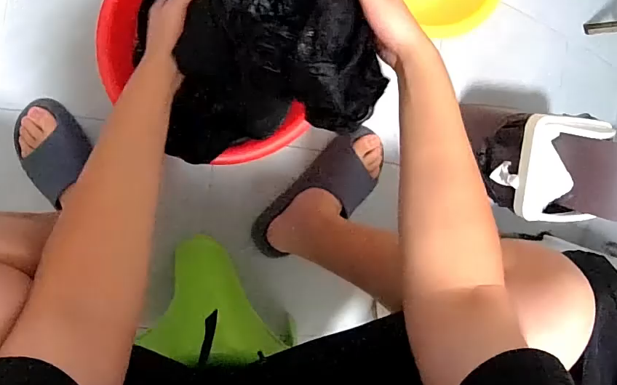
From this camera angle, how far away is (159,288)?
0.67m

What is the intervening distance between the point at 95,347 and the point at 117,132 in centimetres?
19.7

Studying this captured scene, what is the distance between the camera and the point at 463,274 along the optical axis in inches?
15.35

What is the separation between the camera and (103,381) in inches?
10.94

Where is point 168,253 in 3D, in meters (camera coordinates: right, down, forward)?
(-0.242, 0.107, 0.754)

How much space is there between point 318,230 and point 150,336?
0.30 m

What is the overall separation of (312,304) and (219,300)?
325 millimetres

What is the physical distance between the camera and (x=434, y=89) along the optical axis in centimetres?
43.3

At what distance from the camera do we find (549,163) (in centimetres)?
69.1

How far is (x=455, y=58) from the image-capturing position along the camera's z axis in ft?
2.87

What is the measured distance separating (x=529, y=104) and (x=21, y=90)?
1.03m

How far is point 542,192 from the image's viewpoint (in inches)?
27.40

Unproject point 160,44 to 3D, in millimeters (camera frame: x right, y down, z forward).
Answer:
(-149, -153, 426)

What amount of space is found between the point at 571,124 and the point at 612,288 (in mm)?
292

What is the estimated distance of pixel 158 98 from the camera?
1.379 feet

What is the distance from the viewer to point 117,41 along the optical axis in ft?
1.81

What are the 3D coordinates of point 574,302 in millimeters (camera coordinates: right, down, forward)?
(291, 116, 413)

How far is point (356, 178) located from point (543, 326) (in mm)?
456
